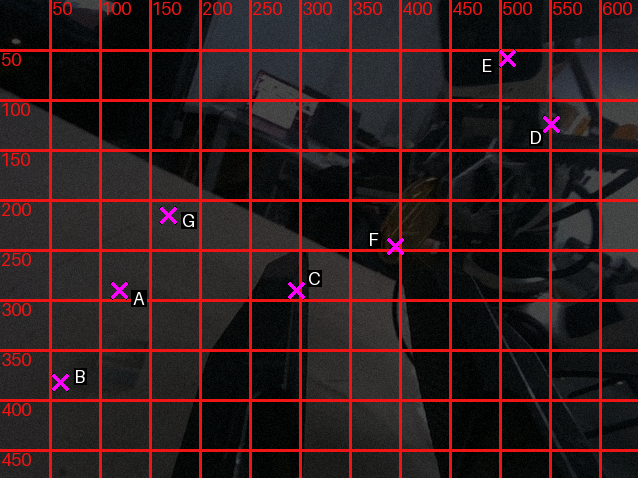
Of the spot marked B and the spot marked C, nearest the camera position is the spot marked C.
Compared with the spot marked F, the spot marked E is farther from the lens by 5.6 centimeters.
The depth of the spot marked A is 34.5 centimeters.
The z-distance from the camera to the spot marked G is 50.8 centimeters.
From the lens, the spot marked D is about 15.1 centimeters away.
